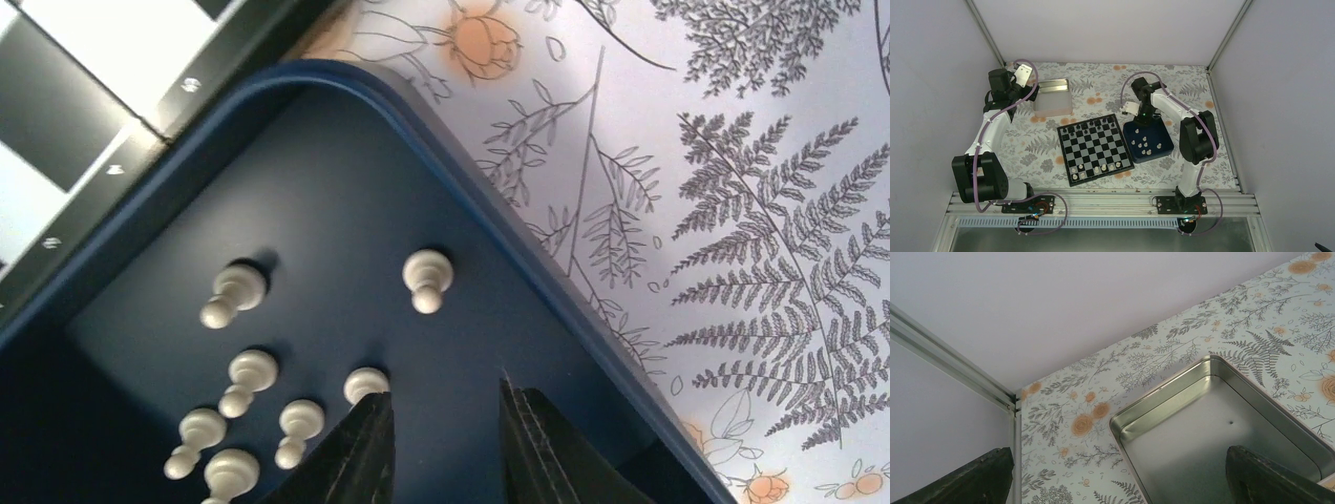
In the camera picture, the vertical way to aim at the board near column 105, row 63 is up.
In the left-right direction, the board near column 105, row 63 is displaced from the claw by 9 centimeters to the left.
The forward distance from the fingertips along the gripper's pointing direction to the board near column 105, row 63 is 5 centimeters.
